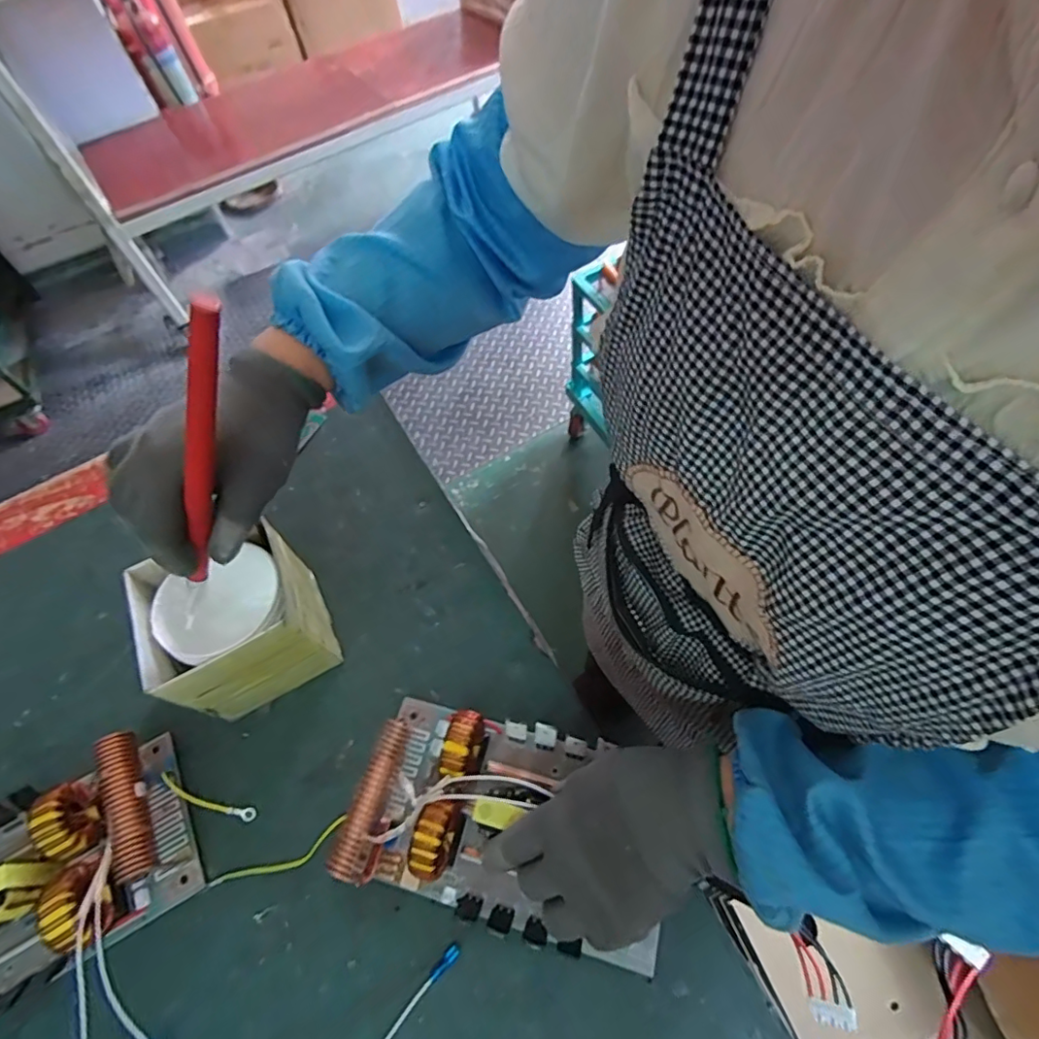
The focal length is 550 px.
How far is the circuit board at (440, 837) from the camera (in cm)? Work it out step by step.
Edges: (339, 828), (660, 935)
Real size ≈ 23.8 cm
Size in pixels = √((660 - 339)² + (935 - 828)²) = 338 px
Distance from the camera = focal length × real size / size in pixels = 550 × 23.8 / 338 = 38.7 cm
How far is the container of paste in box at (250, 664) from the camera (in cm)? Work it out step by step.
Edges: (137, 662), (324, 598)
Real size ≈ 16.3 cm
Size in pixels = √((324 - 137)² + (662 - 598)²) = 198 px
Distance from the camera = focal length × real size / size in pixels = 550 × 16.3 / 198 = 45.3 cm
